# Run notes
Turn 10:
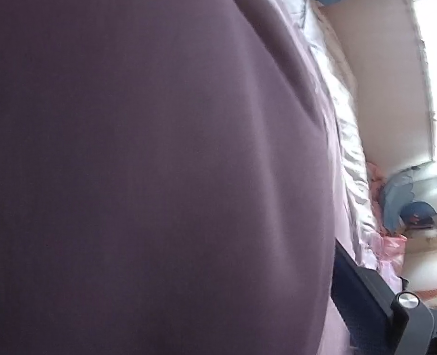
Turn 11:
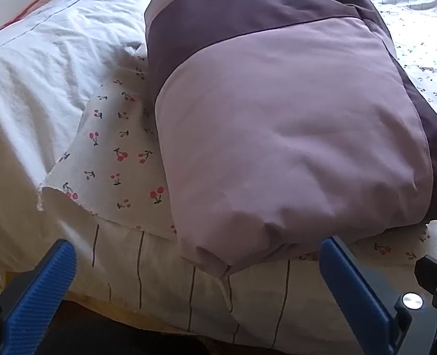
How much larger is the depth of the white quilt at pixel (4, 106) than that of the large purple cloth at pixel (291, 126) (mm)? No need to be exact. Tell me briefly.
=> By about 72 millimeters.
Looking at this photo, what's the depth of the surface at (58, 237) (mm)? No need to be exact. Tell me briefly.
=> It's about 260 millimeters away.
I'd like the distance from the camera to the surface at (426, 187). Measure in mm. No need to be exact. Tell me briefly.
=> Maybe 174 millimeters.
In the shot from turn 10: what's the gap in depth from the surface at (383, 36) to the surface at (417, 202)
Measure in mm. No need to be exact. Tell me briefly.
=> By about 290 millimeters.
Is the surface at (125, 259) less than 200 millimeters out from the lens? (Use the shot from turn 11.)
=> no
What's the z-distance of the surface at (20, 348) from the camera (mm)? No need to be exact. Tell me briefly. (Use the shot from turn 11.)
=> Estimated at 60 millimeters.
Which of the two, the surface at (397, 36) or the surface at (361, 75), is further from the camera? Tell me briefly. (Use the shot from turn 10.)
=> The surface at (361, 75) lies farther out.
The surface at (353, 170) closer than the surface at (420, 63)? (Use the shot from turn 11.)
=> yes
